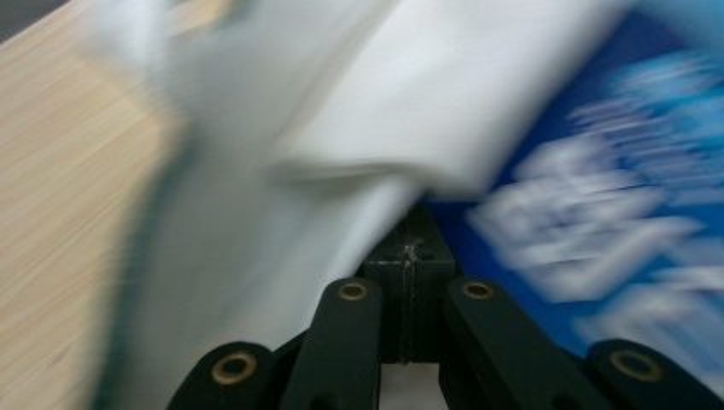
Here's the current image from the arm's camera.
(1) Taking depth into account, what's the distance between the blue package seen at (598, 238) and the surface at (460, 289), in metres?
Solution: 0.052 m.
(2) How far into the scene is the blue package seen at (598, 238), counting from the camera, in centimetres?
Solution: 9.7 cm.
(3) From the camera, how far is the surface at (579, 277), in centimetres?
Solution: 9.7 cm.
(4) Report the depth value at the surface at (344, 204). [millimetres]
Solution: 110 mm.
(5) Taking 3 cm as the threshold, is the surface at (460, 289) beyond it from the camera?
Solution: Yes.
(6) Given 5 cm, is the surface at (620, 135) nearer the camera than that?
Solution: No.
